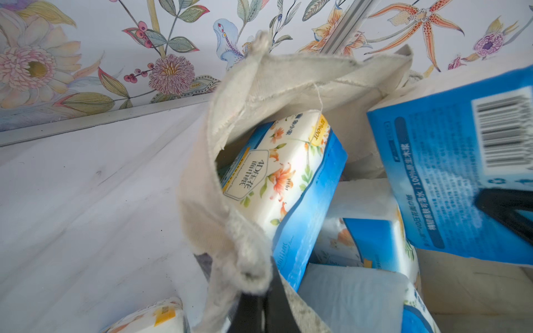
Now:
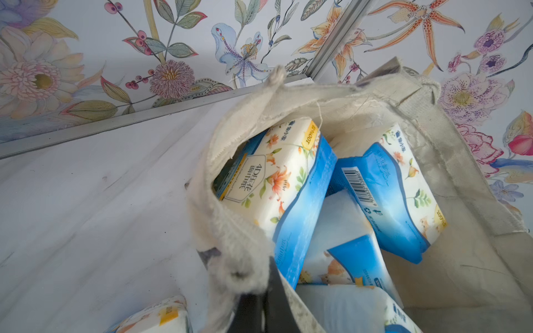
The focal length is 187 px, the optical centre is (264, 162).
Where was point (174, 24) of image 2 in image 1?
[176, 17]
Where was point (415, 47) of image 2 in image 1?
[415, 49]
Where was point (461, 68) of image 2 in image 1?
[460, 70]
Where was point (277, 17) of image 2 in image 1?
[279, 15]
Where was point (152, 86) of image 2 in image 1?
[151, 80]
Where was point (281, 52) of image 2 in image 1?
[281, 53]
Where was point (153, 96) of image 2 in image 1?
[152, 91]
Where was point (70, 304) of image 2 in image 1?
[57, 305]
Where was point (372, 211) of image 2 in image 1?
moved
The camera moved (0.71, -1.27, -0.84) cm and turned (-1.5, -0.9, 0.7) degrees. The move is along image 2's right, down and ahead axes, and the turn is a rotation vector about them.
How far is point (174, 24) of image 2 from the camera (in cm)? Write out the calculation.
Same point in image 1: (176, 17)
Lens distortion: small, but non-square pixels can throw off triangulation
Depth by eye ≈ 29.4 cm
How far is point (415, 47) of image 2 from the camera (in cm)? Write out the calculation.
Same point in image 1: (415, 49)
Lens distortion: small, but non-square pixels can throw off triangulation
Depth by eye ≈ 44.6 cm
